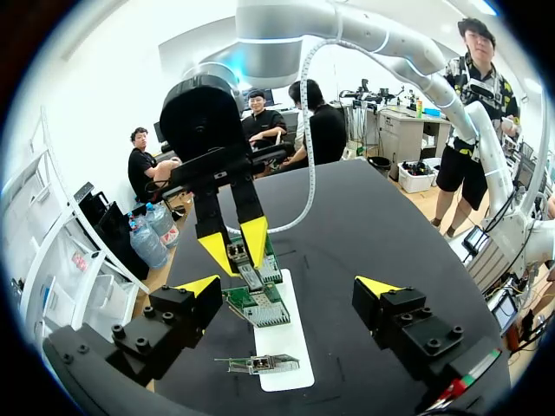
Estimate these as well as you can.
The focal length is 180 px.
Does the held module at 244,264 sit beyond the 26 cm mark from the camera? (yes/no) Answer: no
What's the distance from my viewpoint to the spot at 279,111? No need to be exact. Answer: ~222 cm
Could you figure out which of the spot at 342,309 and the spot at 375,288 is farther away? Answer: the spot at 342,309
As seen in the photo, which lies farther from the camera: the spot at 135,241 or the spot at 282,305? Answer: the spot at 135,241
